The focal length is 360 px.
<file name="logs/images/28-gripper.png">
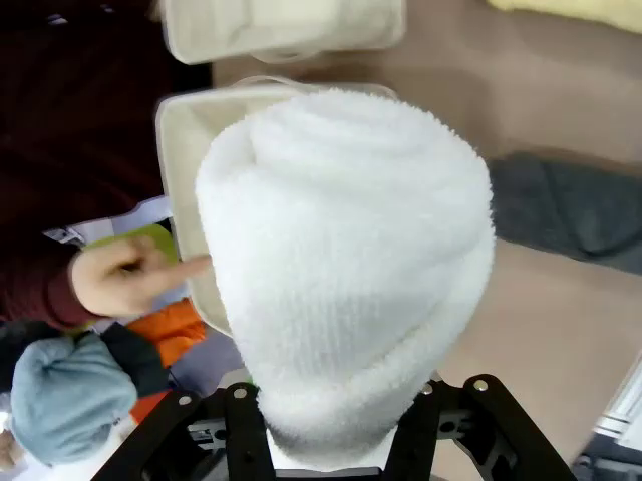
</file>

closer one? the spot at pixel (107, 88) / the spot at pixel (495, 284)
The spot at pixel (495, 284).
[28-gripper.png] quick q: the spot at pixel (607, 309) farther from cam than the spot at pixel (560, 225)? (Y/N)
Y.
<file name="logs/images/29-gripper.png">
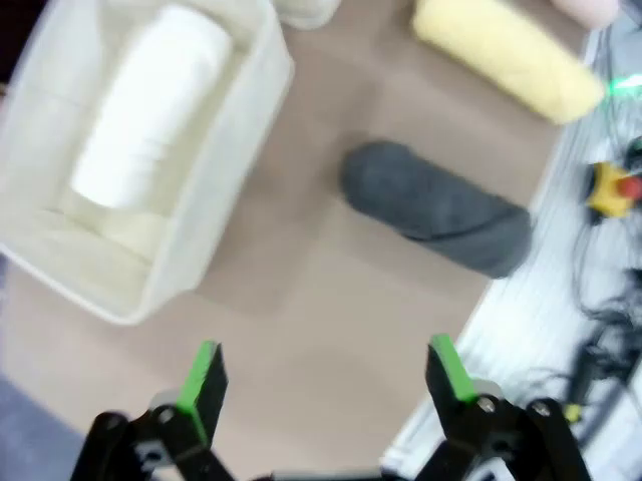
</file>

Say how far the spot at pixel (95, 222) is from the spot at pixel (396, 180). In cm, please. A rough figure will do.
34 centimetres.
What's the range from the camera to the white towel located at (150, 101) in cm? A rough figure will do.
29 centimetres.
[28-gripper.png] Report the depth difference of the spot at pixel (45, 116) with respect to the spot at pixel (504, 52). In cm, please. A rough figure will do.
13 centimetres.
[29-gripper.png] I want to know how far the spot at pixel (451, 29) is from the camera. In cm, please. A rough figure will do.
30 centimetres.
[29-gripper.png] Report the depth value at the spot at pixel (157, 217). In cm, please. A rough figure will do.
38 centimetres.
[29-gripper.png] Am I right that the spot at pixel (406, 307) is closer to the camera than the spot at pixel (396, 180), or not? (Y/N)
N.
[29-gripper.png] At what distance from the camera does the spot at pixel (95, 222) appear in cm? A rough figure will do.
38 centimetres.
